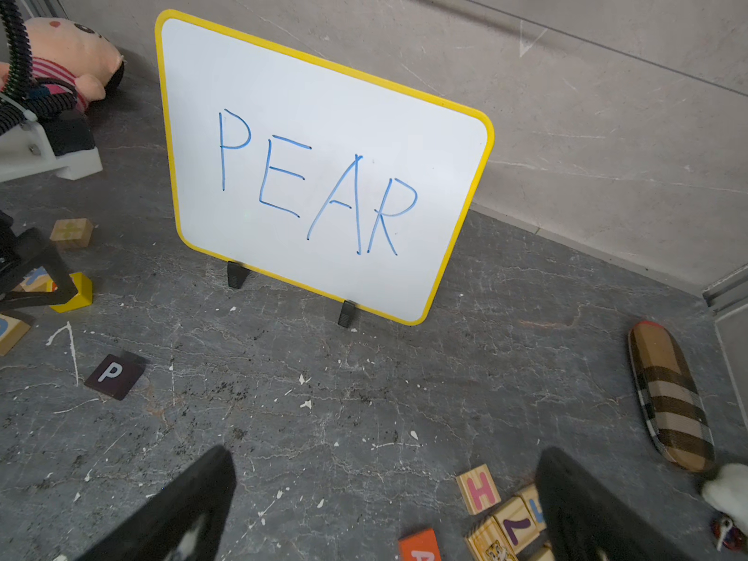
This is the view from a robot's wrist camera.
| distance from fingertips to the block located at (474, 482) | 0.245 m |
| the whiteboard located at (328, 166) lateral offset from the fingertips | Left by 0.061 m |
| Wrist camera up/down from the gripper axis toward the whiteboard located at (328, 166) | Up |
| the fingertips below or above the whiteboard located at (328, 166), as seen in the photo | Below |
